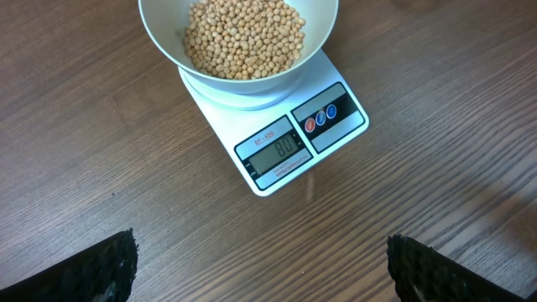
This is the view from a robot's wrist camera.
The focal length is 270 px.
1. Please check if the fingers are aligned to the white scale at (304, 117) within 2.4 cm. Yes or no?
No.
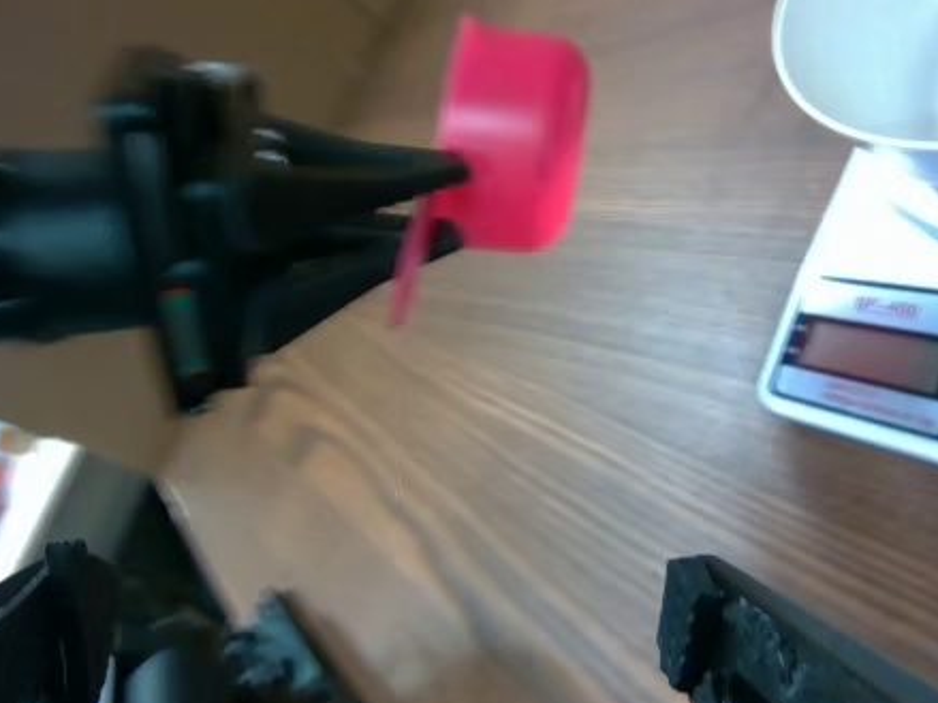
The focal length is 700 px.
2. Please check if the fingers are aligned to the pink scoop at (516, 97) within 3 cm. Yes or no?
No.
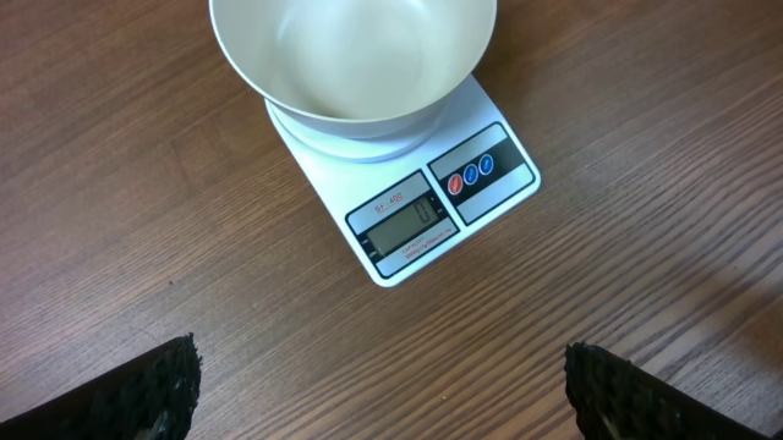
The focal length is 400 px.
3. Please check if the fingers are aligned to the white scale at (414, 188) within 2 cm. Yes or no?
No.
